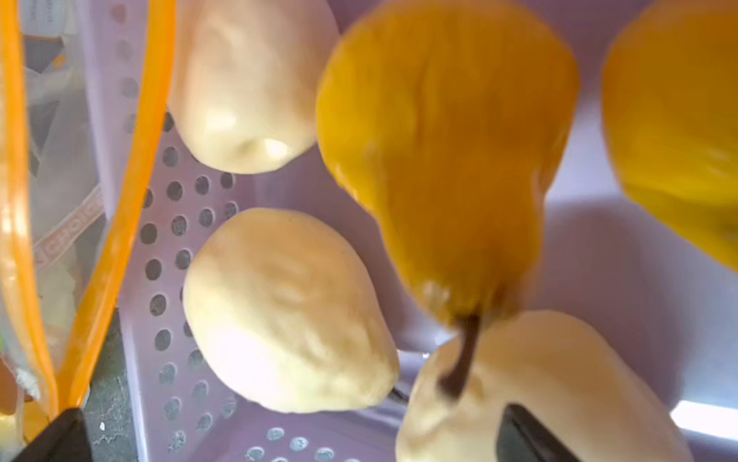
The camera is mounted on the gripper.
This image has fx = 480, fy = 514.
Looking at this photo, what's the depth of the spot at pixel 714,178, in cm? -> Somewhere near 10.8cm.
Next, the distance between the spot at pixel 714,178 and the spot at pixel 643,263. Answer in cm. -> Straight line: 7.0cm.
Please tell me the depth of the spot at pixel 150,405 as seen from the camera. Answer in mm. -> Close to 197mm.
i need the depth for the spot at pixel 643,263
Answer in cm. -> I'd say 17.3cm.
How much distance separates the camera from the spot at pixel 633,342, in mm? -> About 181mm from the camera.
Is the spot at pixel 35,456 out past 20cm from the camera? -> no
